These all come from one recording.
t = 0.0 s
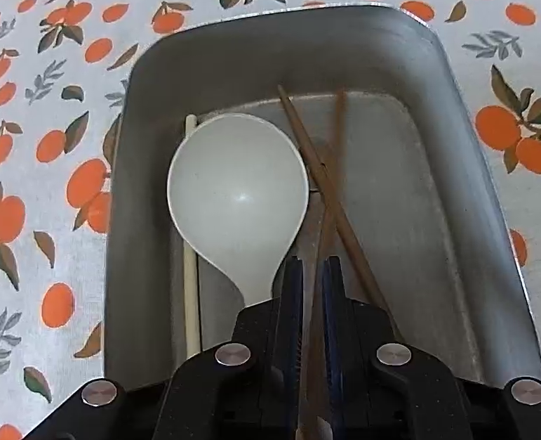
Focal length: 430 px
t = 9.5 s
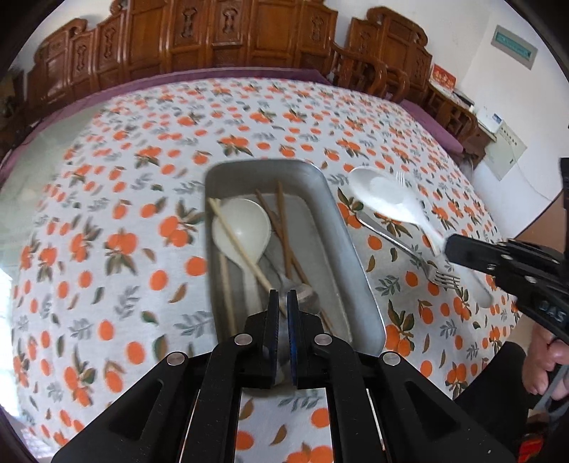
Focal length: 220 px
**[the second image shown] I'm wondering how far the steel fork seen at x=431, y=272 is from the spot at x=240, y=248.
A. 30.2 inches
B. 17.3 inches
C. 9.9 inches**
C.

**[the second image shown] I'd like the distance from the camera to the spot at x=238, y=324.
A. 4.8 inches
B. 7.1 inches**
B.

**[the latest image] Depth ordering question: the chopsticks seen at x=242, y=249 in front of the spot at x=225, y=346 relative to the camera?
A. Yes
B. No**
B.

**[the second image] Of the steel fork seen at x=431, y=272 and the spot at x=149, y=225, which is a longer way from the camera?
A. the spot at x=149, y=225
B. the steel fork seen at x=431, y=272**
B.

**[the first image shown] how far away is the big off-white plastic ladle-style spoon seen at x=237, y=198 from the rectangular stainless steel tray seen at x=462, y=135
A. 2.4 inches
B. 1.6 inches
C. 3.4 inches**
C.

